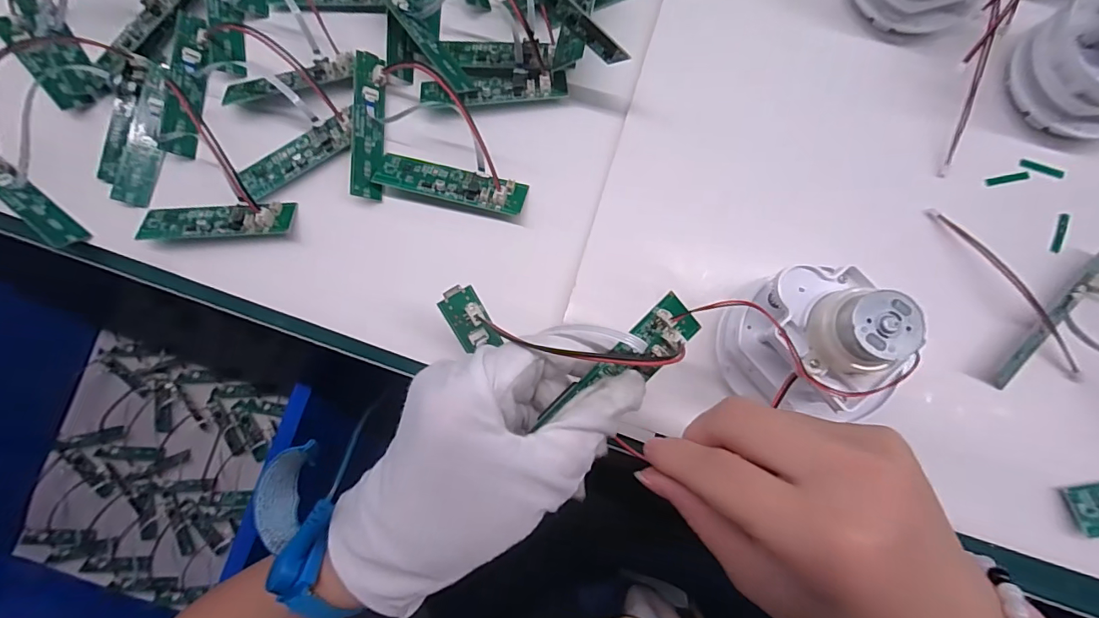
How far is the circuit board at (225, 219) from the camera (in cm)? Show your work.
Endpoints: (140, 226), (294, 217)
Real span ≈ 8.6 cm
Apparent span = √((294 − 140)² + (226 − 217)²) = 154 px
Focal length ≈ 470 px
Distance = focal length × real span ÷ apparent span = 470 × 8.6 ÷ 154 = 26.2 cm
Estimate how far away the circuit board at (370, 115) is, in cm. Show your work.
Endpoints: (369, 53), (366, 198)
Real span ≈ 8.1 cm
Apparent span = √((369 − 366)² + (198 − 53)²) = 145 px
Distance = focal length × real span ÷ apparent span = 470 × 8.1 ÷ 145 = 26.3 cm
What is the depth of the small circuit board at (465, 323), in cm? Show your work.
Endpoints: (457, 284), (492, 345)
Real span ≈ 3.2 cm
Apparent span = √((492 − 457)² + (345 − 284)²) = 70 px
Distance = focal length × real span ÷ apparent span = 470 × 3.2 ÷ 70 = 21.5 cm
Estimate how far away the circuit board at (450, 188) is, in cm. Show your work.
Endpoints: (376, 169), (523, 203)
Real span ≈ 8.2 cm
Apparent span = √((523 − 376)² + (203 − 169)²) = 151 px
Distance = focal length × real span ÷ apparent span = 470 × 8.2 ÷ 151 = 25.5 cm
